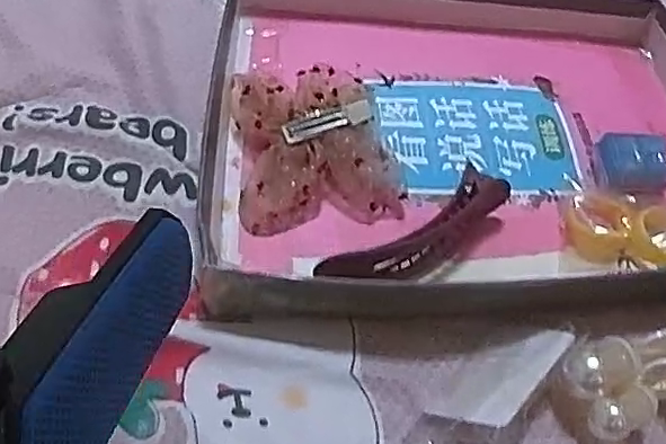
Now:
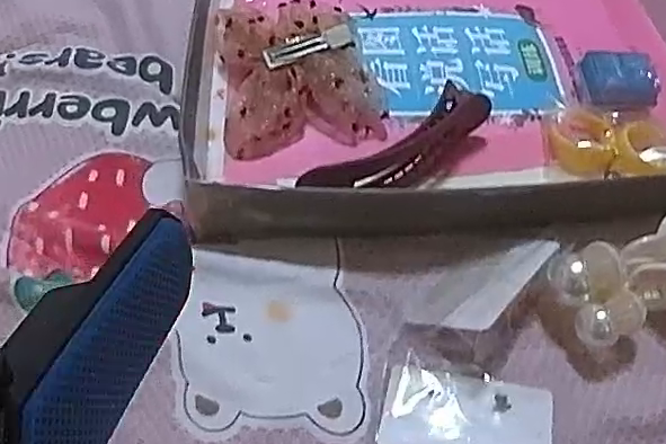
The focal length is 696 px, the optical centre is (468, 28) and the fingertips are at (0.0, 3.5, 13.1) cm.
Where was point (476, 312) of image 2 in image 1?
[493, 406]
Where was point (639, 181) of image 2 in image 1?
[654, 274]
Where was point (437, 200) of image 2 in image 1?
[455, 291]
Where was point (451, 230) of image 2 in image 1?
[467, 316]
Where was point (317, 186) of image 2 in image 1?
[335, 277]
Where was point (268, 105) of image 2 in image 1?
[286, 181]
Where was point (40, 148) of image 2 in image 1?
[49, 210]
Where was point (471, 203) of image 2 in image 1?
[488, 293]
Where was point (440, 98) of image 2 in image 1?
[459, 181]
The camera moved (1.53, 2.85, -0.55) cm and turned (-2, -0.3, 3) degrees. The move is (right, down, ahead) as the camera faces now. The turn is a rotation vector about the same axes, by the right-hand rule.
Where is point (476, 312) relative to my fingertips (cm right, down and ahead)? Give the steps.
Match in image 1: (493, 406)
Lens distortion: too large to triangulate
Depth: about 25.3 cm
Right of the camera: about 0.3 cm
Down from the camera: about 11.0 cm
Offset = (right, down, depth) - fingertips = (0.3, 11.0, 25.3) - (0.0, 3.5, 13.1) = (0.3, 7.5, 12.2) cm
If I closed now, would that point be between the fingertips? no
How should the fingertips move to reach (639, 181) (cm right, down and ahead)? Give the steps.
Match in image 1: (654, 274)
Lens distortion: too large to triangulate
Depth: about 31.2 cm
Right of the camera: about 8.0 cm
Down from the camera: about 7.1 cm
Offset = (right, down, depth) - fingertips = (8.0, 7.1, 31.2) - (0.0, 3.5, 13.1) = (8.0, 3.6, 18.1) cm
If I closed now, would that point be between the fingertips? no
